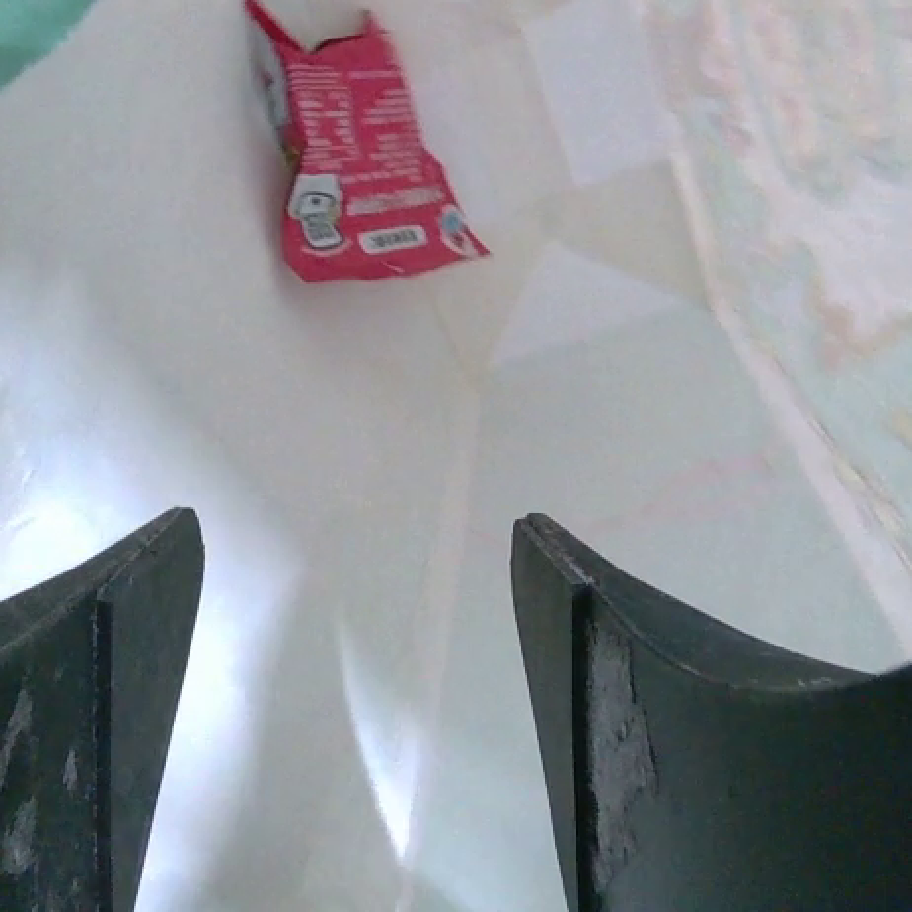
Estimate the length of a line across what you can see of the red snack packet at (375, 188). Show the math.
Real size: about 8.5 cm
Edge pixels: (352, 35), (389, 277)
Apparent size = sqrt((389 - 352)^2 + (277 - 35)^2) = 245 px
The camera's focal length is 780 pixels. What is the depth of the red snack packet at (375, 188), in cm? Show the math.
Distance = focal length * real size / apparent size = 780 * 8.5 / 245 = 27.1 cm
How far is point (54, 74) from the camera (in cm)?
18.9
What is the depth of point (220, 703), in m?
0.211
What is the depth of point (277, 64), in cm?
25.5
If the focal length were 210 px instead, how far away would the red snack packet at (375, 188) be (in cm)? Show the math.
Distance = focal length * real size / apparent size = 210 * 8.5 / 245 = 7.3 cm
